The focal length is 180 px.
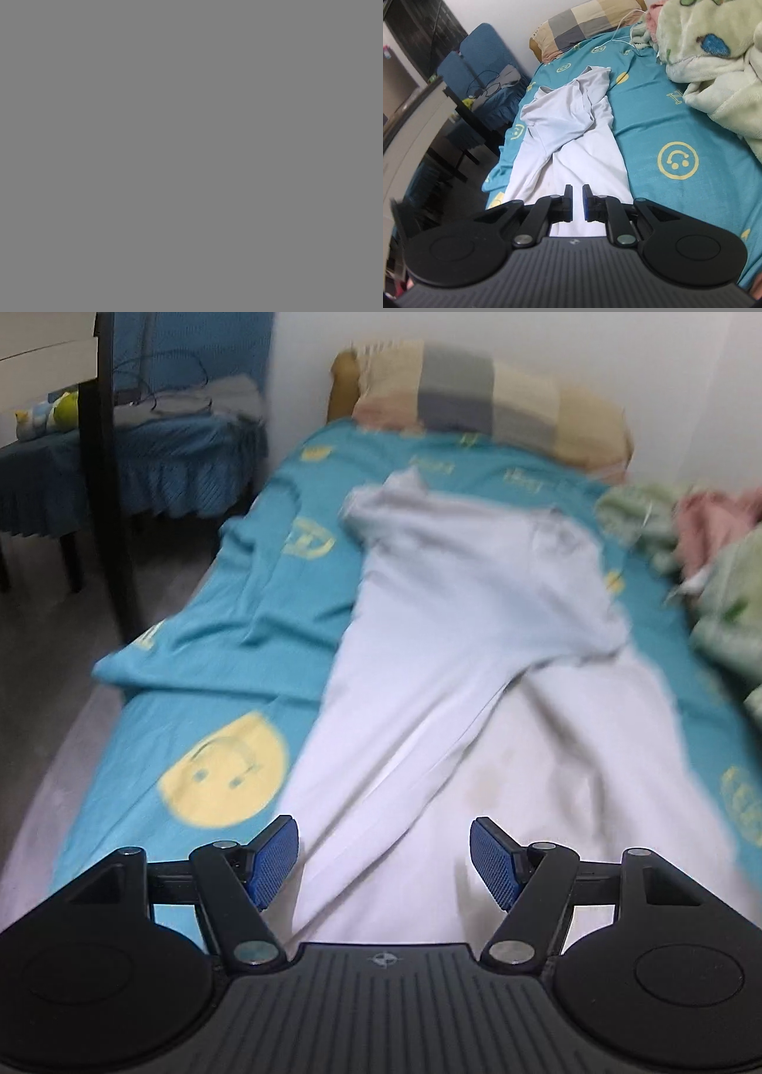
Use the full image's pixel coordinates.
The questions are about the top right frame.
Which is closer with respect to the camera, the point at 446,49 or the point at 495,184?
the point at 495,184

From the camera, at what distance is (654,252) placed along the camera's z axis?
4.5 cm

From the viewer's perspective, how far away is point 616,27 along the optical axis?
800mm

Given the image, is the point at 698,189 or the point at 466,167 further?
the point at 466,167

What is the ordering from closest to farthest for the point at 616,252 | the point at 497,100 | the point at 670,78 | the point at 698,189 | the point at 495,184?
the point at 616,252 → the point at 698,189 → the point at 670,78 → the point at 495,184 → the point at 497,100

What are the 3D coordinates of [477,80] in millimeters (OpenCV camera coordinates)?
(-835, -563, 1254)

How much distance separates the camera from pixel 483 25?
994 mm

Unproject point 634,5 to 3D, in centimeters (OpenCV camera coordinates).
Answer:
(35.2, -84.1, 75.7)

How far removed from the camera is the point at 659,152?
0.919ft

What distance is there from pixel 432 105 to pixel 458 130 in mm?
568

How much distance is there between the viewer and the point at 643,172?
270 millimetres

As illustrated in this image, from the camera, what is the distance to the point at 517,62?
1277 mm

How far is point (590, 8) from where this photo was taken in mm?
809

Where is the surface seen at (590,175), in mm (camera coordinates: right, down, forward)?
(24, 46, 281)

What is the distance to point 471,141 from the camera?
3.983ft

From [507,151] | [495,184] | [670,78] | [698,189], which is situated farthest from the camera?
[507,151]

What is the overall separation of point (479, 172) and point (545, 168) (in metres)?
1.279

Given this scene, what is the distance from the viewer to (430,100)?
592 mm

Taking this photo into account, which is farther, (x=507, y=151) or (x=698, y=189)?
(x=507, y=151)

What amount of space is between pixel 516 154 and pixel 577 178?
0.247 metres

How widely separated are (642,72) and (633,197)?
390 mm

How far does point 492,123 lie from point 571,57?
75.2 cm
